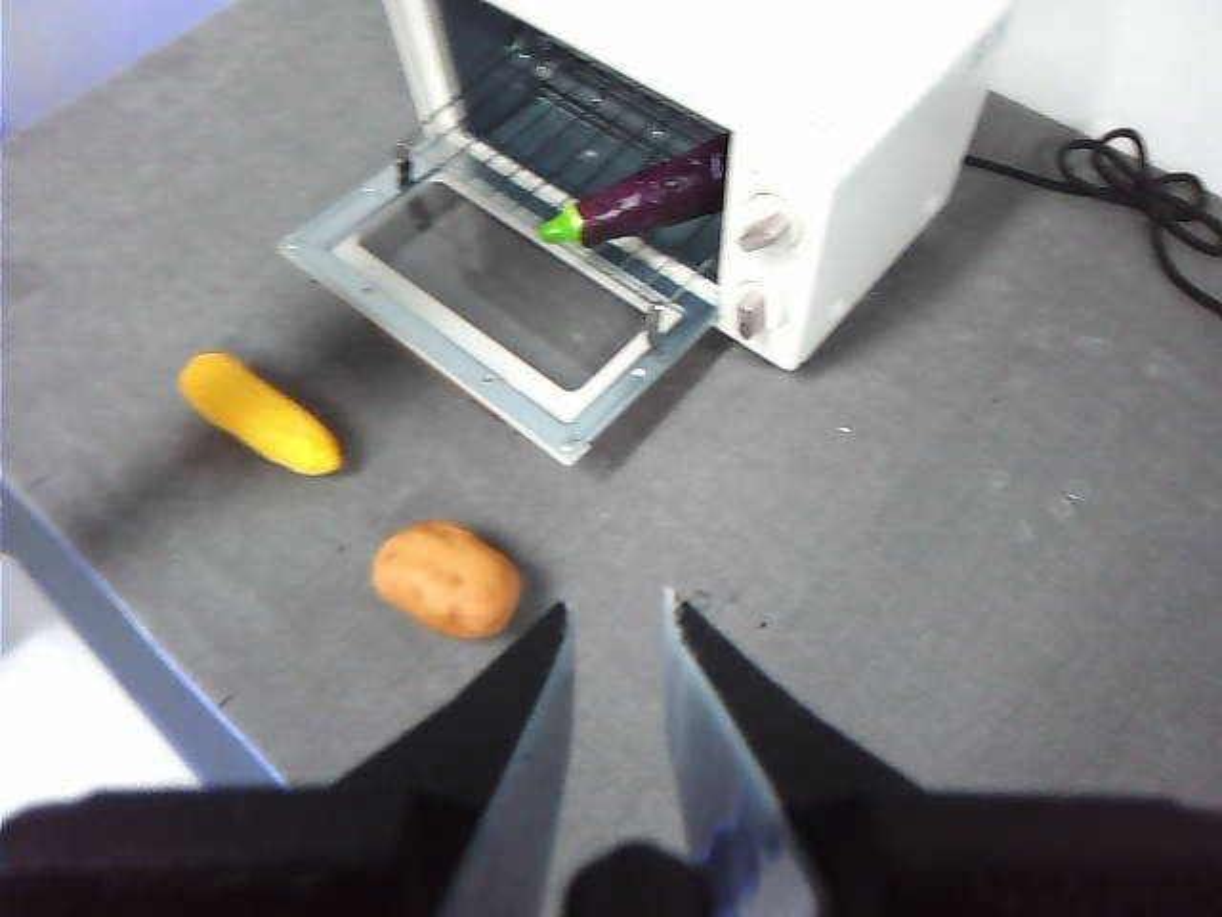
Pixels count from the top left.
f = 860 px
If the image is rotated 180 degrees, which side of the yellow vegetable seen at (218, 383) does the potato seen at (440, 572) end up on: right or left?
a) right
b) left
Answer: b
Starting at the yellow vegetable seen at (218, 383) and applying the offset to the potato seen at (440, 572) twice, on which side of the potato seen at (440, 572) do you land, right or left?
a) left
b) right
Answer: b
